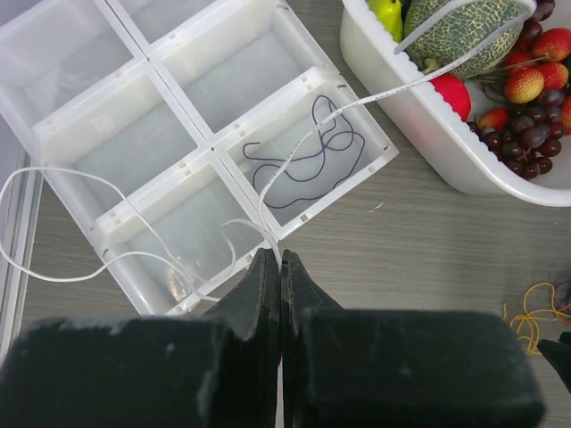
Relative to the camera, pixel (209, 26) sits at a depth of 14.9 inches.
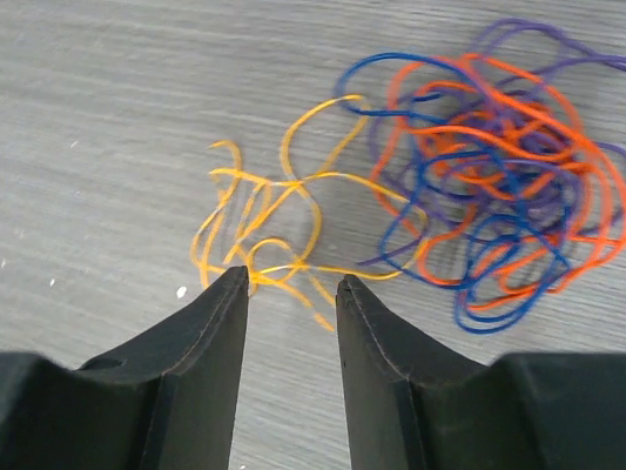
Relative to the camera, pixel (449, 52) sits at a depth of 7.4 inches.
